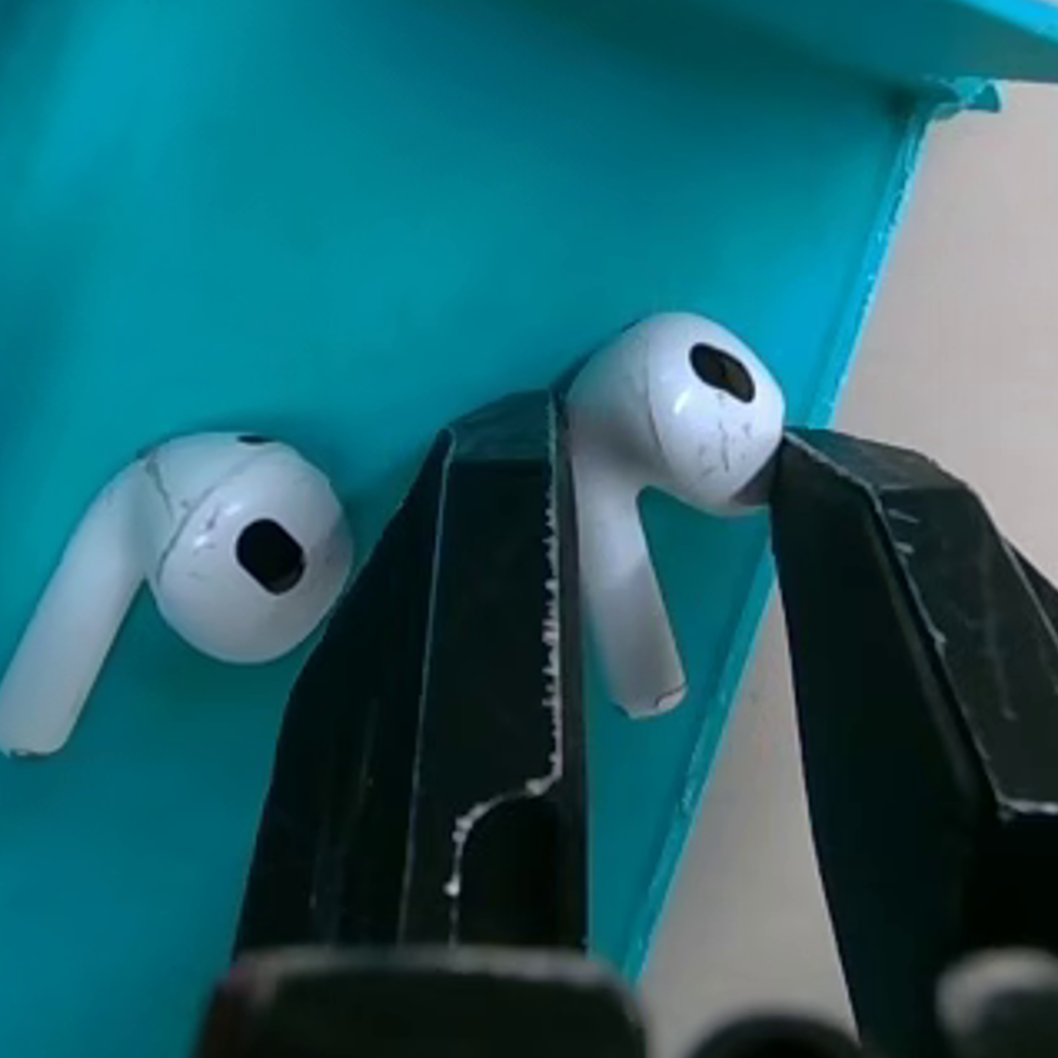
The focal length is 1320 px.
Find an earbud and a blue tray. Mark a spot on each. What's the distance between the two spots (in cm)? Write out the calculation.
Earbud: at (221, 524), depth ≈ 9.1 cm
Blue tray: at (304, 74), depth ≈ 9.6 cm
Offset in the image plane ≈ 3.3 cm
Depth offset = 9.6 - 9.1 = 0.5 cm
Distance = √(offset in the image plane² + depth offset²) = √(3.3² + 0.5²) = 3.3 cm
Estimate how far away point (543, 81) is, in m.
0.101
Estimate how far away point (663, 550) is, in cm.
11.2
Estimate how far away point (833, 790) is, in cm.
8.2
